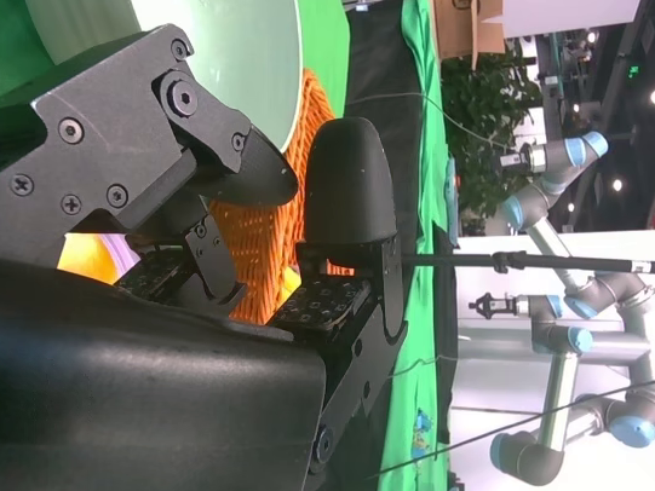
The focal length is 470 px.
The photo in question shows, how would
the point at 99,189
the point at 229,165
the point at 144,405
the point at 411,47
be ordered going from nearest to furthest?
1. the point at 144,405
2. the point at 99,189
3. the point at 229,165
4. the point at 411,47

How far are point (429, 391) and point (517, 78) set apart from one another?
3.320 meters

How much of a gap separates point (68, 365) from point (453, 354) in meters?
1.267

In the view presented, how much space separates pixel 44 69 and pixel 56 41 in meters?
0.042

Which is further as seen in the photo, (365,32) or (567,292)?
(567,292)

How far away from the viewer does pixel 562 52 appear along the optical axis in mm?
5248

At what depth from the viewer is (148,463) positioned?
0.075 metres

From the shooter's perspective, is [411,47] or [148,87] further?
[411,47]

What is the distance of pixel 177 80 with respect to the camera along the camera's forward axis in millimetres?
116

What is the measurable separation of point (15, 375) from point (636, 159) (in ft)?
19.221

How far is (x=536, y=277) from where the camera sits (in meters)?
1.760

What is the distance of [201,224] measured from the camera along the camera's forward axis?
167mm

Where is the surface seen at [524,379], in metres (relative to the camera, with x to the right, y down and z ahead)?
(0.708, 0.480, 1.671)

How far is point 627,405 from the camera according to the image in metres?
1.367

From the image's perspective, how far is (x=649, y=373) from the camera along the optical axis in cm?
139.8

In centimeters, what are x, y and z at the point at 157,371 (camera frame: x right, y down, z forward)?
(-2.7, 2.0, 7.6)

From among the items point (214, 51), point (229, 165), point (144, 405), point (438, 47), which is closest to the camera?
point (144, 405)

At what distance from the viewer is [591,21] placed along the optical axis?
2.233 metres

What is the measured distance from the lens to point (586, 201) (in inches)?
195.90

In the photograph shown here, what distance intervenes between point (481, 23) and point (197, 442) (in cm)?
236.3

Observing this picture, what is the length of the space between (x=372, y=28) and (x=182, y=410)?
121.0cm

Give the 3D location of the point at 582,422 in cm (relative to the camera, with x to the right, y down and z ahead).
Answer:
(76.8, 53.4, 139.1)

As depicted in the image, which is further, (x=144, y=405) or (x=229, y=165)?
(x=229, y=165)
